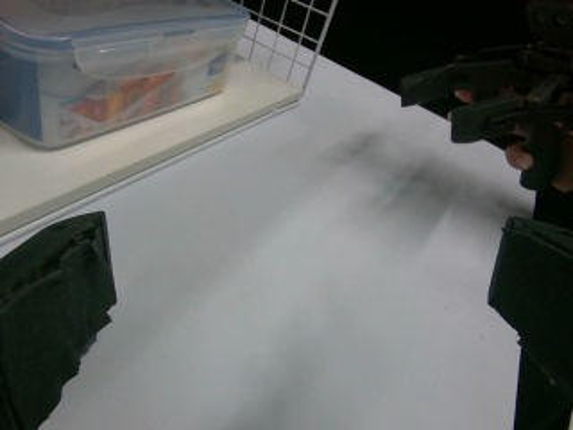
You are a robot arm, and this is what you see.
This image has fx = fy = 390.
Q: Verify: the point at (235,43) has smaller depth from the camera than the box at (77,68).
A: No
Q: Quick sanity check: the point at (459,353) more than 37 centimetres out from the camera?
A: No
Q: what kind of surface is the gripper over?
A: it's over a plain, smooth white surface, like a tabletop.
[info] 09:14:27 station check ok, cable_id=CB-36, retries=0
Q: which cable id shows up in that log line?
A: the cable id is CB-36.
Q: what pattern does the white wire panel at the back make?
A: a grid of squares
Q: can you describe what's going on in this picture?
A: a dark gripper with worn-looking jaws is over an empty stretch of white surface. a clear plastic container with a blue-edged lid sits on a pale shelf at the upper left, next to a white wire grid. at the upper right there's another dark gripper-like device with someone's fingers showing around it.
Q: is the point at (51,246) behind the point at (316,140) depth-wise
A: No
